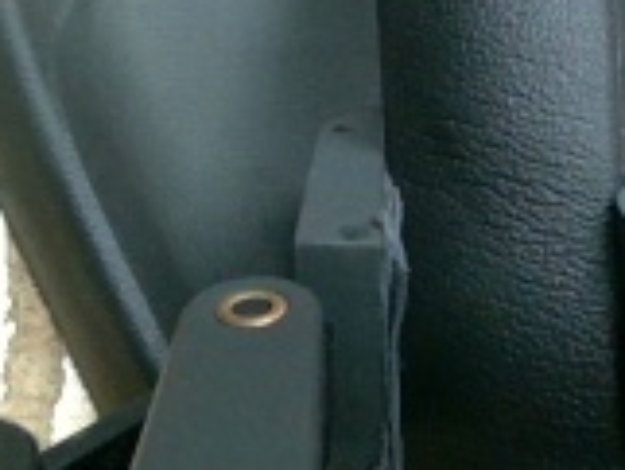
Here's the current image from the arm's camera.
The z-distance from the camera to the point at (79, 250) is 8.8 cm.
For the point at (9, 339) versus the point at (145, 390), closer to the camera is the point at (145, 390).
The distance between the lens and the point at (188, 390) is 6.3 cm.
Along the camera's viewing axis, the point at (522, 281) is 7.5 cm out.
Seen from the camera, the point at (494, 363) lies at a depth of 7.6 cm.
